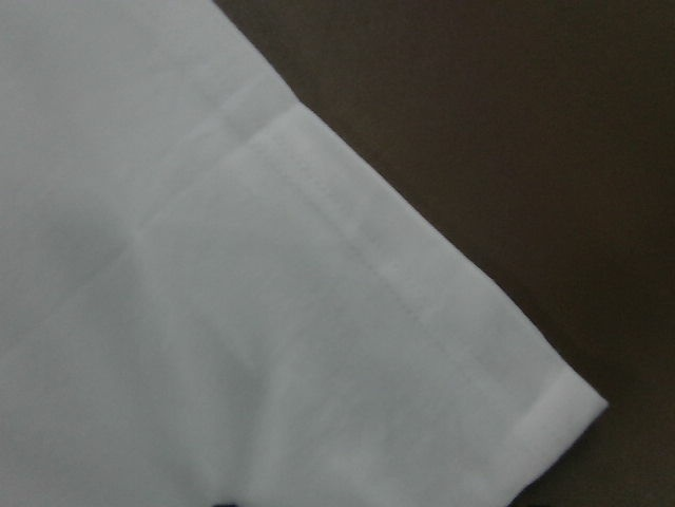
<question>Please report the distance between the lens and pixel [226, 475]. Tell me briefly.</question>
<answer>0.136 m or so.</answer>
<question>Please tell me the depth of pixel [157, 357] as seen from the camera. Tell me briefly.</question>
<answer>0.138 m or so.</answer>
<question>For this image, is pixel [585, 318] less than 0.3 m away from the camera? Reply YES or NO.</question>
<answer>YES</answer>
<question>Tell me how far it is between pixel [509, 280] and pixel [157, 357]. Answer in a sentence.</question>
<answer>It's about 0.105 m.</answer>
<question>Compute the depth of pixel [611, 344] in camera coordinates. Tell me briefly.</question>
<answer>Approximately 0.147 m.</answer>
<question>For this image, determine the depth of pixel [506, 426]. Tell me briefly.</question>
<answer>0.142 m, roughly.</answer>
